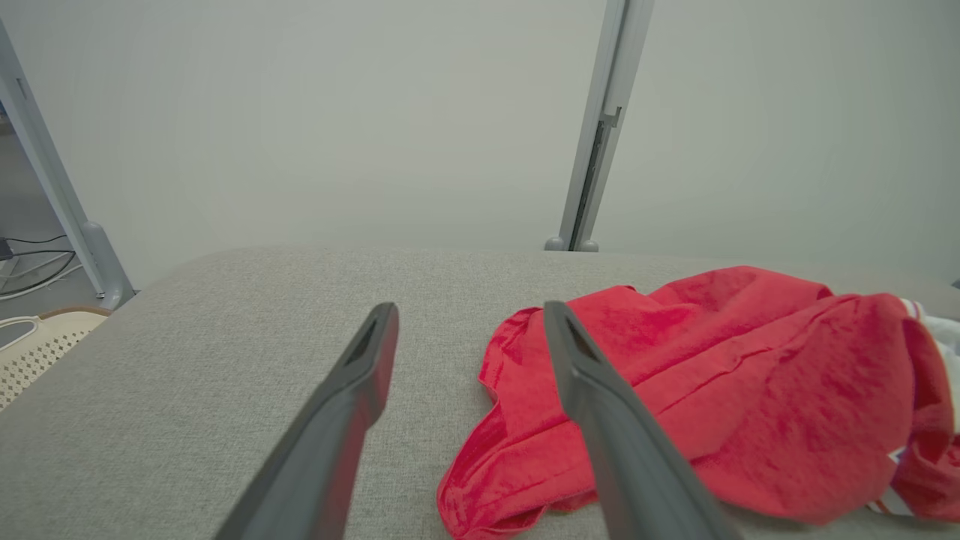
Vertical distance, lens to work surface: 194 mm
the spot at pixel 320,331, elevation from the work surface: 0 mm
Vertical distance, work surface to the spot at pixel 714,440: 37 mm
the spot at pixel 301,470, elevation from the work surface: 136 mm
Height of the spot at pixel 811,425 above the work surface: 43 mm
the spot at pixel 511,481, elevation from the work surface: 17 mm
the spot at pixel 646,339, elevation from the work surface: 26 mm
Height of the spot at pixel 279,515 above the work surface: 136 mm
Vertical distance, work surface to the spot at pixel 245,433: 0 mm
